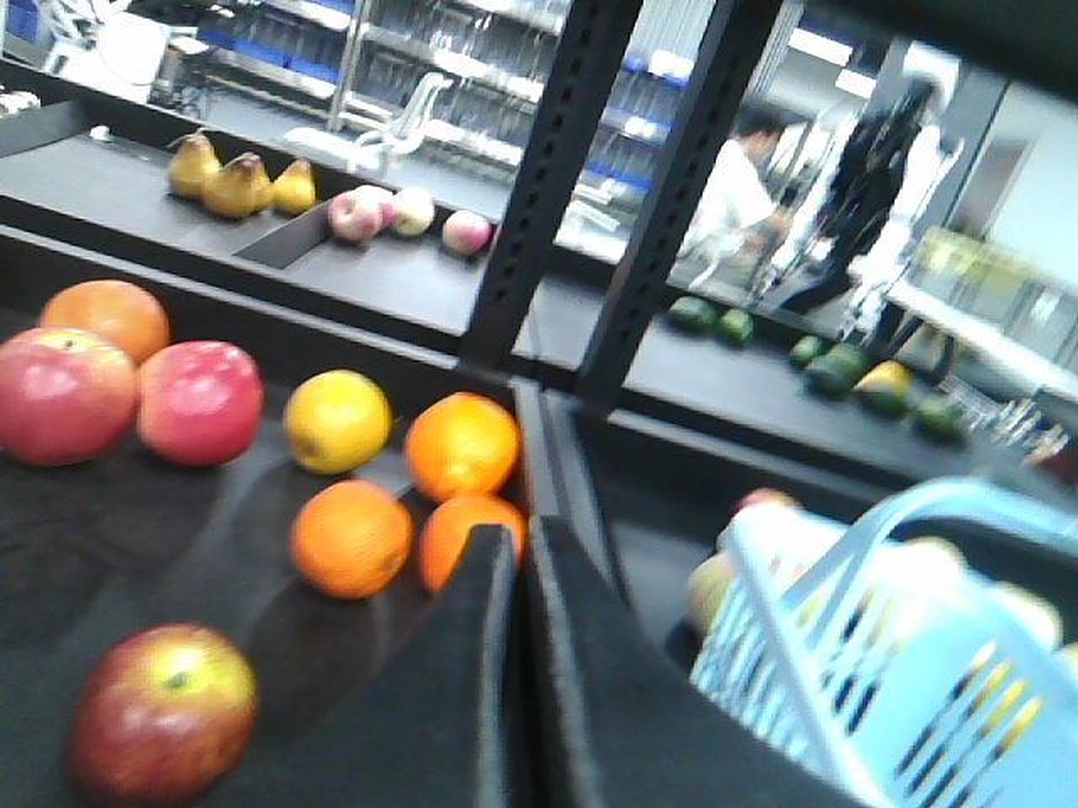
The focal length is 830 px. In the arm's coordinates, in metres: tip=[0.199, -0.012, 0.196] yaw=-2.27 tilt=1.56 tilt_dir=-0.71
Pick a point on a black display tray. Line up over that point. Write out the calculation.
Black display tray: pixel (388, 689)
Where the gripper would land: below the picture
Gap right in the picture: about -0.018 m
Gap up in the picture: about -0.039 m (measured parallel to the ground, though from here the point appears above the landing spot)
Picture right, in the arm's axes = (cos(yaw), sin(yaw)) = (cos(-2.27), sin(-2.27)) = (-0.644, -0.765)
Picture up, in the arm's axes = (-sin(yaw), cos(yaw)) = (0.765, -0.644)
Move = gap right * picture right + gap up * picture up = -0.018 * (-0.644, -0.765) + (-0.039) * (0.765, -0.644) = (-0.018, 0.039) m
New position = tip + move = (0.199, -0.012) + (-0.018, 0.039) = (0.181, 0.027) m
Distance to move = sqrt((-0.018)^2 + 0.039^2) = 0.043 m
Lined up to begin with (within 0.02 m)? 0.043 >= 0.02, so no
